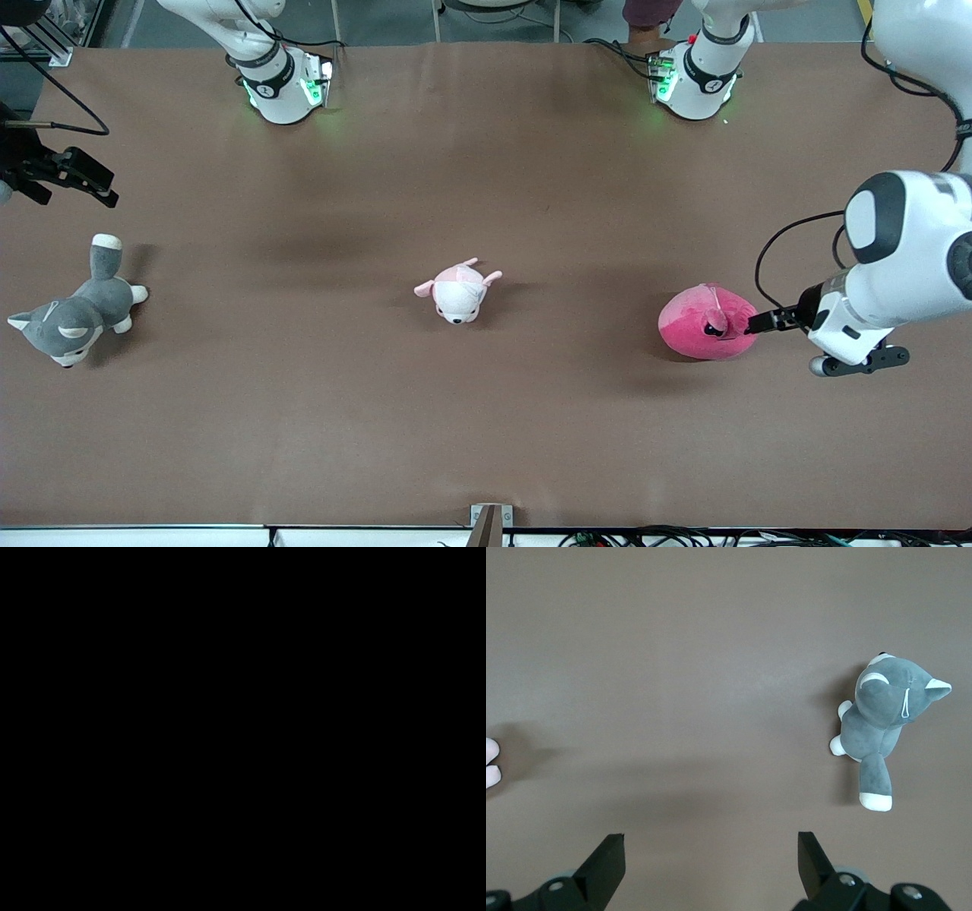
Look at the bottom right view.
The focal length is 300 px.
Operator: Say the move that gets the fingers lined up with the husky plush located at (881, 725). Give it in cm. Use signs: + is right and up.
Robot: [26.6, 2.9]
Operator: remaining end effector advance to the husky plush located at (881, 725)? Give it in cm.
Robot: 32.9
